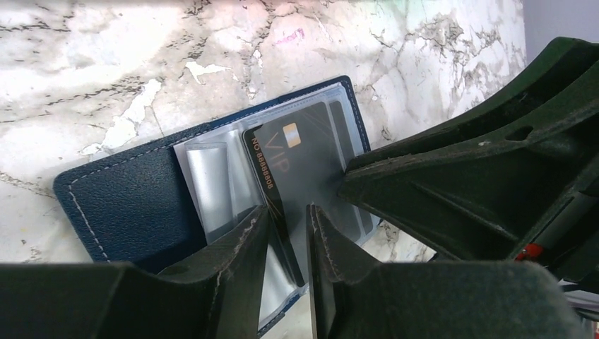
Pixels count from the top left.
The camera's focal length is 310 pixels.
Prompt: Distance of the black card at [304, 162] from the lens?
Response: It's about 0.168m away.

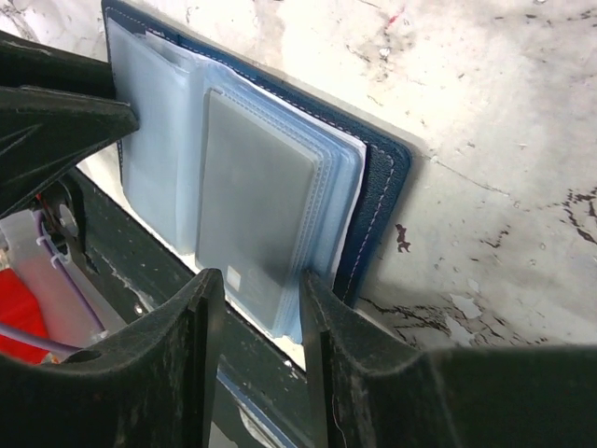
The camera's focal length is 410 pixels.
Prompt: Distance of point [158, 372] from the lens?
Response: It's about 0.065m away.

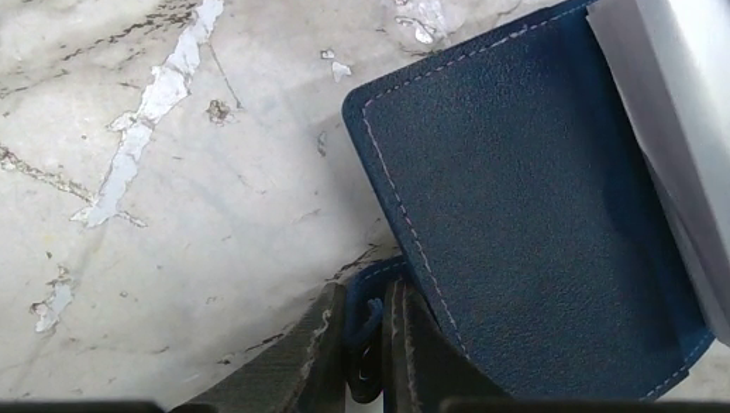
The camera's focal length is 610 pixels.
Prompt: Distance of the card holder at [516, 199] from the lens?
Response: It's about 0.141m away.

